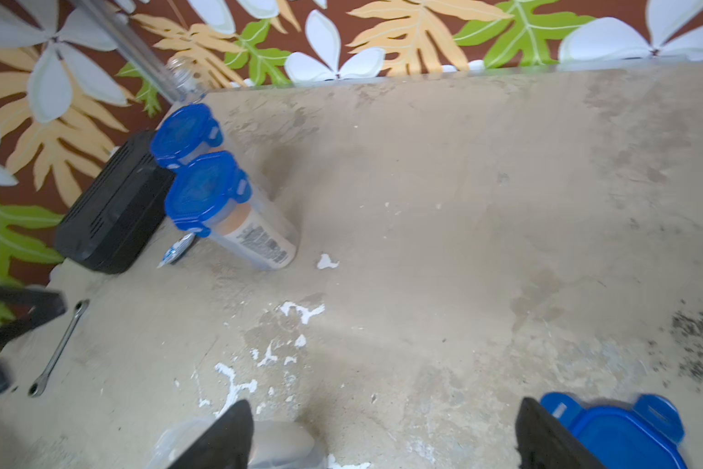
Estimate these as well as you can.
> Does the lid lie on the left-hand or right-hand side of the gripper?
It's right for the lid.
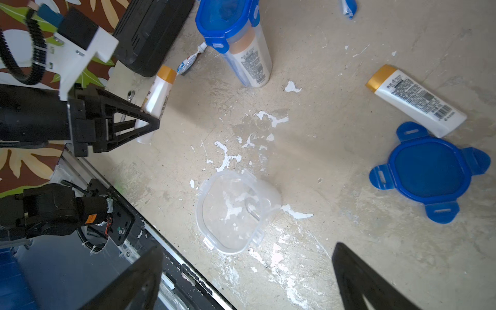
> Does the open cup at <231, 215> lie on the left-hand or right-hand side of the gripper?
It's left for the open cup at <231, 215>.
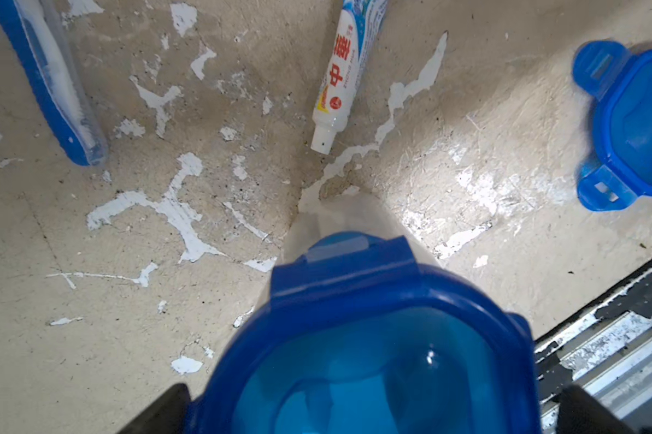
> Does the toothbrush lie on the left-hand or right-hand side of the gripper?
It's left for the toothbrush.
